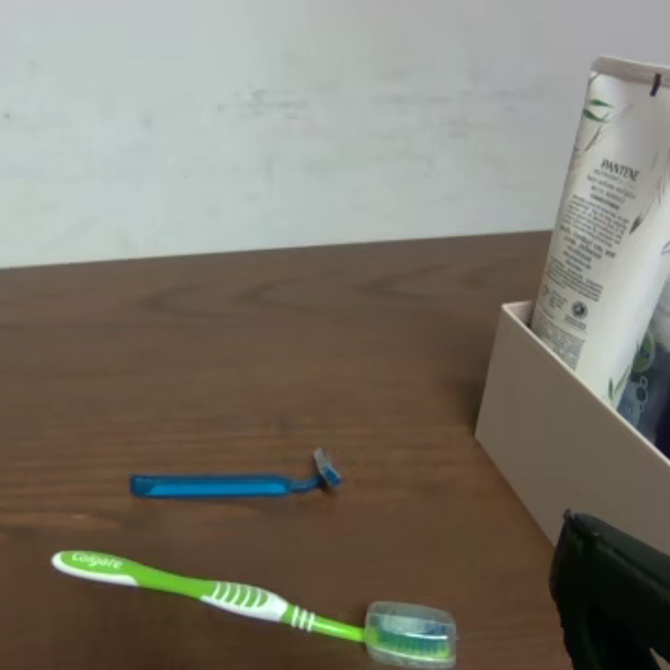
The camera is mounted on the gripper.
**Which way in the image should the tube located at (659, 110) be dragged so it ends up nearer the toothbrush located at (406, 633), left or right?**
Left

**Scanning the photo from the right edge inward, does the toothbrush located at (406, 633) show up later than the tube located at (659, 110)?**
Yes

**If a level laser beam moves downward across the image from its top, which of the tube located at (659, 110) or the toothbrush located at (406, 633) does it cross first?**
The tube

